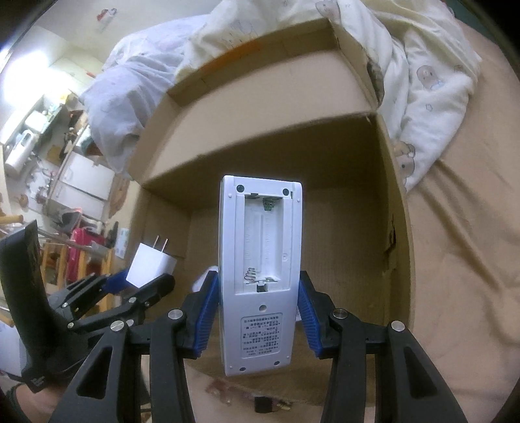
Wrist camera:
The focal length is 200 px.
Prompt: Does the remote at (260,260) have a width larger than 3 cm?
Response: Yes.

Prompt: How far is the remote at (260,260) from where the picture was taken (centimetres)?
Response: 10.8

